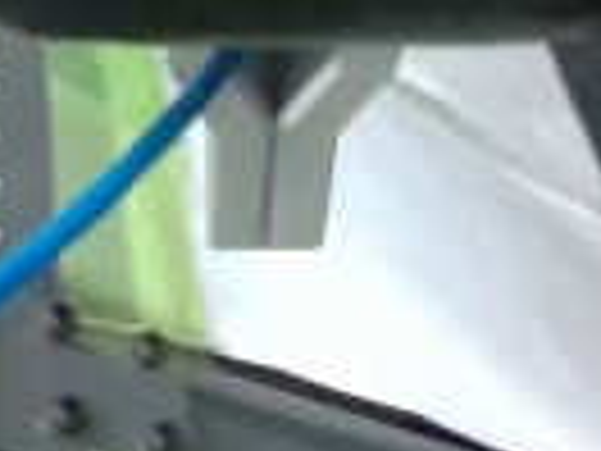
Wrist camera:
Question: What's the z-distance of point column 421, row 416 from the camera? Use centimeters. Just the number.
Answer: 46.1

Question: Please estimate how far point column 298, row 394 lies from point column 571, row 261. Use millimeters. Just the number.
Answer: 222

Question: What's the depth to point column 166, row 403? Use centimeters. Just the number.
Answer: 38.0

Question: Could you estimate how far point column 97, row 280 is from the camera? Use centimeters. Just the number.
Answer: 39.2

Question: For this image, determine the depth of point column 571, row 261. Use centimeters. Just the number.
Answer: 61.7

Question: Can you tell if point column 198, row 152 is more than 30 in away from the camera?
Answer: no

